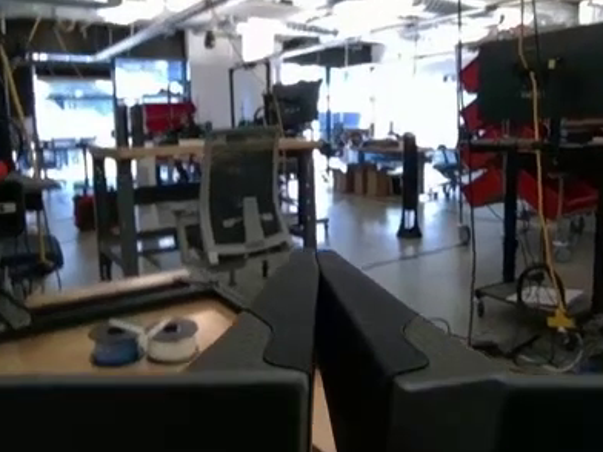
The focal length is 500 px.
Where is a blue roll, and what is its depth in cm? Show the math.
Pixel: (117, 351)
Opposite edges: (95, 346), (139, 342)
Apparent span = sqrt((139 - 95)^2 + (346 - 342)^2) = 44 px
Actual span: about 5.4 cm
Depth = focal length * actual span / apparent span = 500 * 5.4 / 44 = 61.4 cm
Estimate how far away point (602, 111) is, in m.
2.25
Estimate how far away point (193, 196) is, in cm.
272.7
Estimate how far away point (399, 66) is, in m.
5.24
